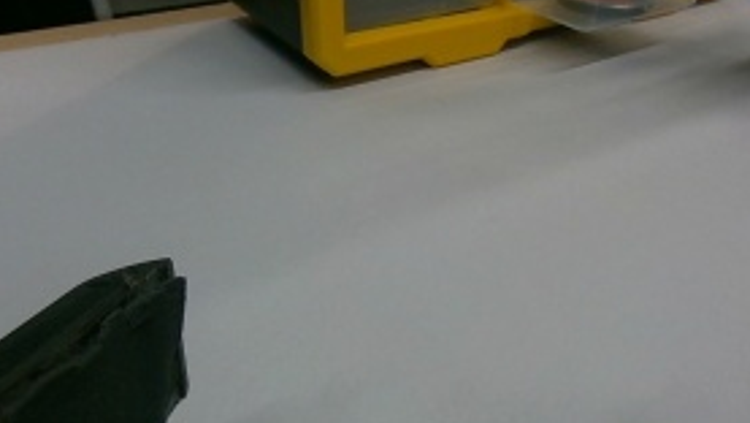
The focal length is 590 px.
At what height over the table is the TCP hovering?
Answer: 2.4 in
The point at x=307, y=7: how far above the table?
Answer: 1.7 in
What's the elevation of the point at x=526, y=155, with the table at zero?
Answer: 0.0 in
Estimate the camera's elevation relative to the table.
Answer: 5.4 in
